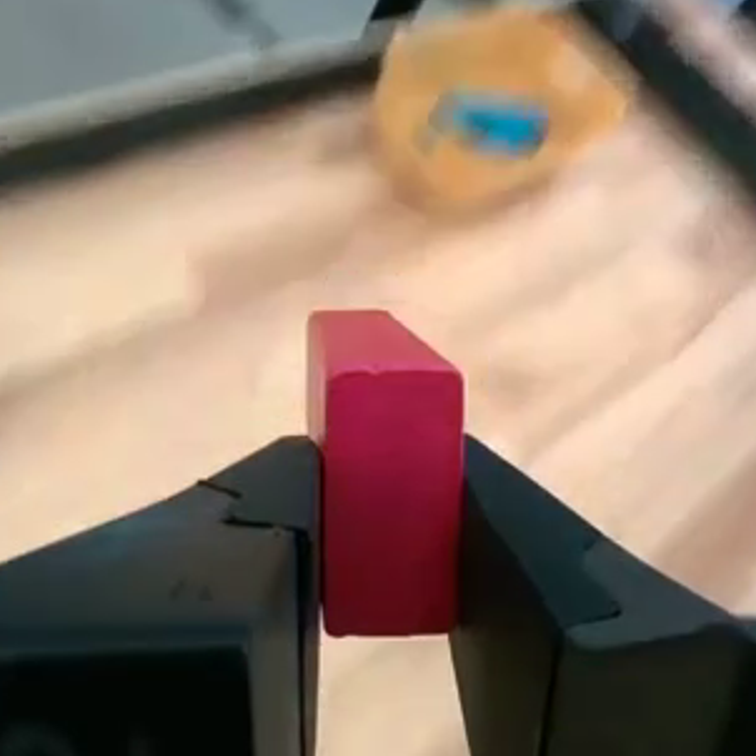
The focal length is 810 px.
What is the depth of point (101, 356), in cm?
37.0
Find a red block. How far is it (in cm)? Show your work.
Location: (386, 469)
Endpoints: (321, 473), (464, 473)
Size in pixels = 464 − 321 = 143 px
Real size ≈ 1.6 cm
Depth = focal length × real size / size in pixels = 810 × 1.6 / 143 = 9.1 cm
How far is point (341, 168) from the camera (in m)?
0.481
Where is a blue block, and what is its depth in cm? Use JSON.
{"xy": [494, 121], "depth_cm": 51.3}
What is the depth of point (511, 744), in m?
0.065
